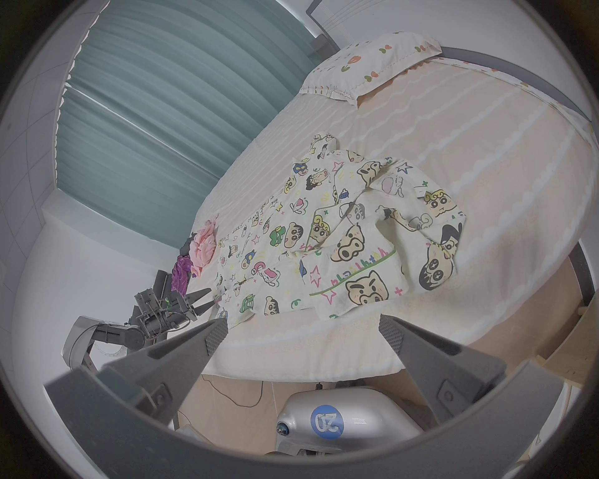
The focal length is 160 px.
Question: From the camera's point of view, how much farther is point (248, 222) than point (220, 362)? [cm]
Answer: 15.5

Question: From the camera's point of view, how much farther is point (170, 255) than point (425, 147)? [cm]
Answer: 203.6

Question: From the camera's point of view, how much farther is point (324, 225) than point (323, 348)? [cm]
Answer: 7.9

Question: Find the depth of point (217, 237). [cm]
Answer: 68.6

